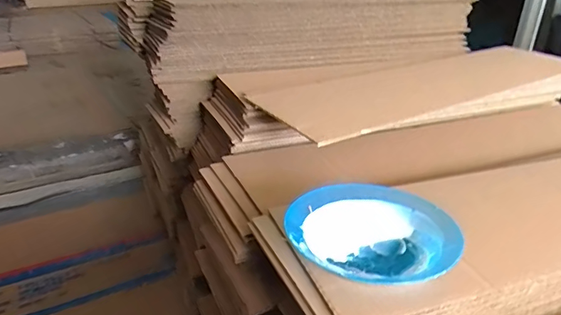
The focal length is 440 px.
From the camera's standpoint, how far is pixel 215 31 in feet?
3.824

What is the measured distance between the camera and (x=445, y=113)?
1.197m

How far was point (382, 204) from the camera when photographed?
0.656 m

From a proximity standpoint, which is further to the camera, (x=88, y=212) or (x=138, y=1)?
(x=88, y=212)

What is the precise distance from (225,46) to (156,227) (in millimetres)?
796

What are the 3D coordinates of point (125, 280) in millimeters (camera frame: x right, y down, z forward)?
(-481, 381, 1387)

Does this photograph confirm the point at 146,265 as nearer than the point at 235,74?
No

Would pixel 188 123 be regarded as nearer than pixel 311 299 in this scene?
No

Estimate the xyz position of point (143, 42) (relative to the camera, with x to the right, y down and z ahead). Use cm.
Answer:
(-43.4, -36.7, 139.6)

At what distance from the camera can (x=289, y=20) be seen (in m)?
1.251

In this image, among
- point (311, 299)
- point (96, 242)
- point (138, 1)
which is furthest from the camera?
point (96, 242)

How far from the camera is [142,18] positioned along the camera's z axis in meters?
1.355

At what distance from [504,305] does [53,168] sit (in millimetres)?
1983

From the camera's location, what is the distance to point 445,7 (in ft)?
4.937

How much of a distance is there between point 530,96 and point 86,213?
1591mm

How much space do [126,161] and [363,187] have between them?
171.7 centimetres

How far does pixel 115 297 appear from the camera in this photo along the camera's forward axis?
1286 millimetres

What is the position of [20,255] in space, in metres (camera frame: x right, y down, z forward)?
(-0.902, 0.339, 1.543)

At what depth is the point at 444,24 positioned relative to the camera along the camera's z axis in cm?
150.1

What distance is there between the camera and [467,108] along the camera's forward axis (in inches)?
47.96

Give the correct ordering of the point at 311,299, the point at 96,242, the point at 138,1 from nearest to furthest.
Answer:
1. the point at 311,299
2. the point at 138,1
3. the point at 96,242

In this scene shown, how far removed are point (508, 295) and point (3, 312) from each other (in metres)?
1.280

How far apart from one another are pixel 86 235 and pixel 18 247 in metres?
0.221
